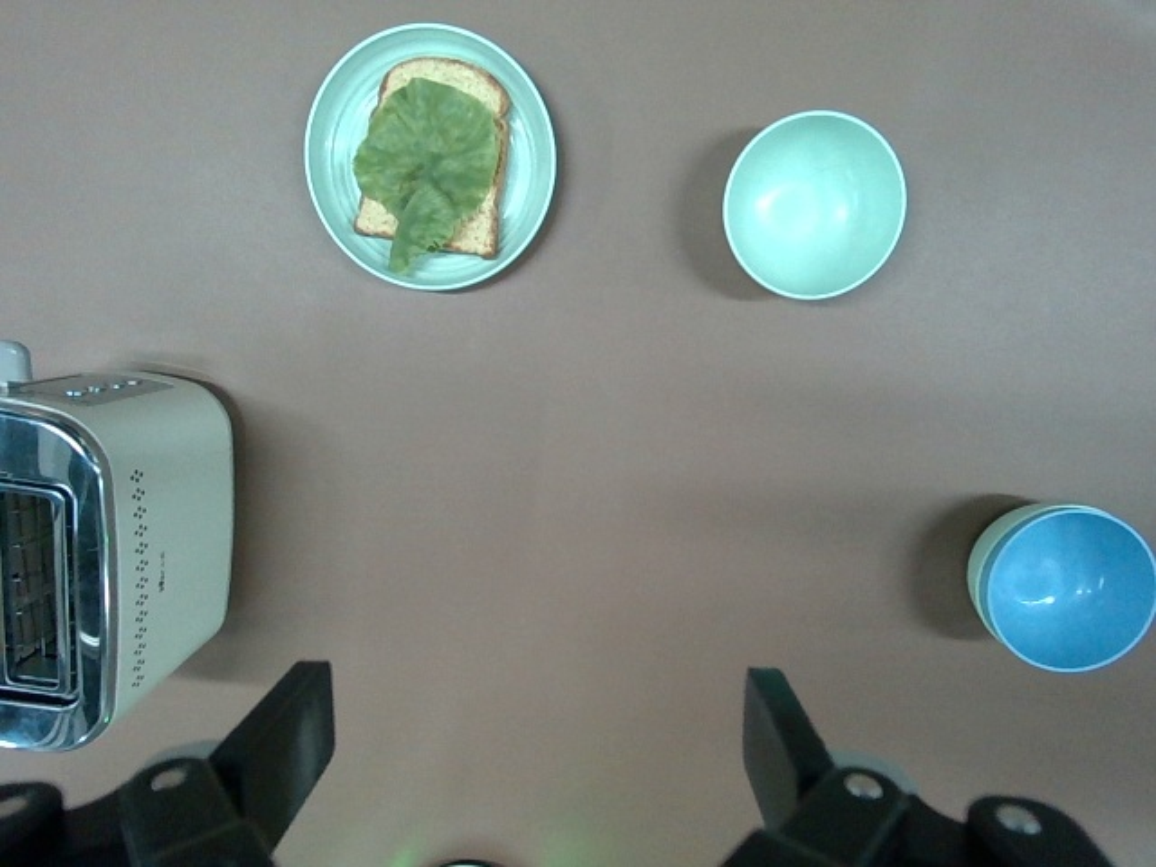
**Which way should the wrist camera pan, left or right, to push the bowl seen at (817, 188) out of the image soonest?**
left

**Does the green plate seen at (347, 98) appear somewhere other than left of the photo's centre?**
no

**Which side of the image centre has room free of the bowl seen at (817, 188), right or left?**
left

